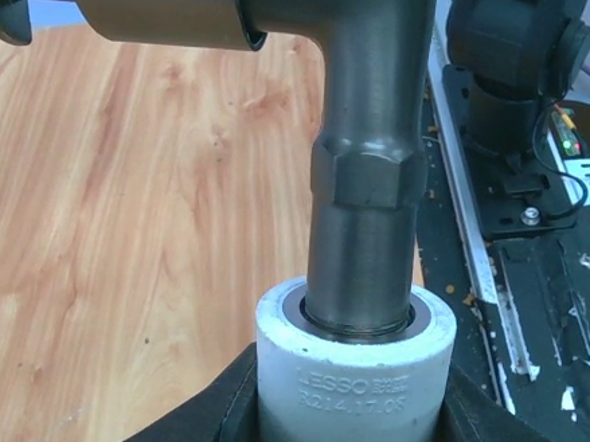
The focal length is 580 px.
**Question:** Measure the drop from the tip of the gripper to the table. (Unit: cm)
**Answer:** 20.3 centimetres

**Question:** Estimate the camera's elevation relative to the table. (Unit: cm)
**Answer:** 33.7 centimetres

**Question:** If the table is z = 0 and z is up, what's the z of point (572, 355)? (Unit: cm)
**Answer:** 0.0 centimetres

